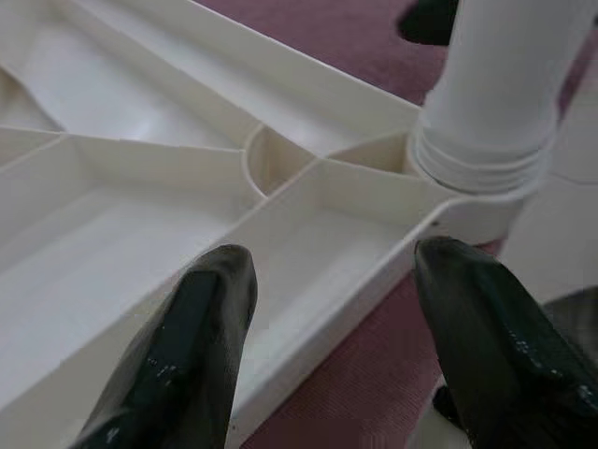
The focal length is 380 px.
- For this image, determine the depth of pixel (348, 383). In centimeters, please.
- 15.3cm
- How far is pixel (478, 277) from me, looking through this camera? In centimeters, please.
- 7.1cm
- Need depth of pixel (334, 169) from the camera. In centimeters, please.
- 18.0cm
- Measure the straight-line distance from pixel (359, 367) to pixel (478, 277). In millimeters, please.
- 98mm
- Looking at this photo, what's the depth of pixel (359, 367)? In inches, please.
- 6.1in
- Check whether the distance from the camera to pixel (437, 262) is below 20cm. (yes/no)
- yes
